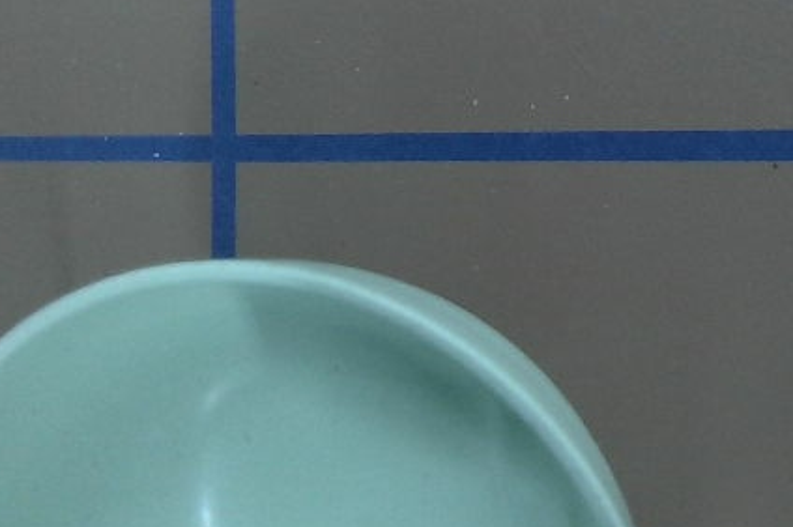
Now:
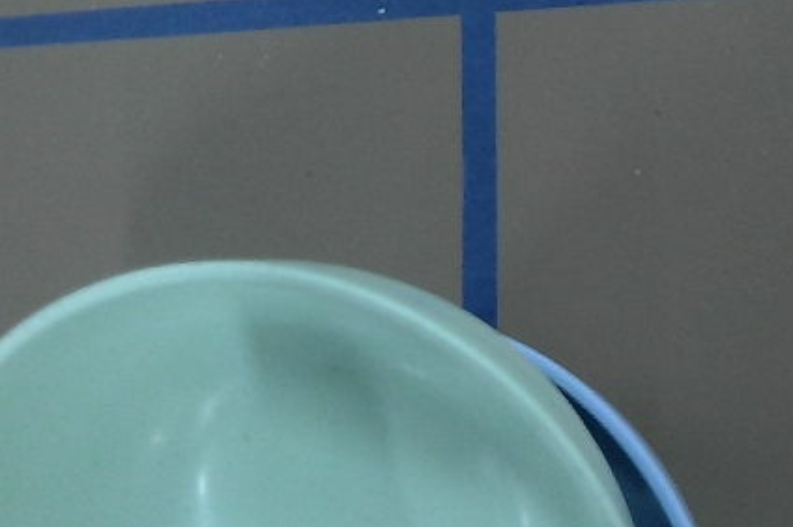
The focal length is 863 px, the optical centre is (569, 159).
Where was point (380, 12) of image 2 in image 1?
[154, 155]
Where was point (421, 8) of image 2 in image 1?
[183, 155]
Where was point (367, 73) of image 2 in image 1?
[144, 201]
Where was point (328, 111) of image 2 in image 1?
[116, 228]
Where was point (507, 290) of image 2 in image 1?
hidden
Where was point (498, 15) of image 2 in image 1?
[237, 165]
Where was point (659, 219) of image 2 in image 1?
hidden
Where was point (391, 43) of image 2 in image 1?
[162, 180]
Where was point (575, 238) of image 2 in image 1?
hidden
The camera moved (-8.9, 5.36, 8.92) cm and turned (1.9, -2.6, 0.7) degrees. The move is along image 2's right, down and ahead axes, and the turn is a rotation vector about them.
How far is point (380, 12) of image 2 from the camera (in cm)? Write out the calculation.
Same point in image 1: (154, 155)
Lens distortion: small
Corrected for the turn = (154, 155) rotated by (-1.9, 2.6, -0.7) degrees = (201, 188)
Shift in x = 201 - 380 = -179 px
Pixels from centre = 201 - 569 = -368 px
Depth = (focal length * move right - pixels from centre * move ahead) / shift = (863 * (-8.9) - (-368) * 8.92) / (-179) = (-7680.7 - (-3282.56)) / (-179) = -4398.14 / (-179) = 24.6 cm
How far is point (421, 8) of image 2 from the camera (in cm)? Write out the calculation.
Same point in image 1: (183, 155)
Lens distortion: small
Corrected for the turn = (183, 155) rotated by (-1.9, 2.6, -0.7) degrees = (229, 188)
Shift in x = 229 - 421 = -192 px
Pixels from centre = 229 - 569 = -340 px
Depth = (focal length * move right - pixels from centre * move ahead) / shift = (863 * (-8.9) - (-340) * 8.92) / (-192) = (-7680.7 - (-3032.8)) / (-192) = -4647.9 / (-192) = 24.2 cm
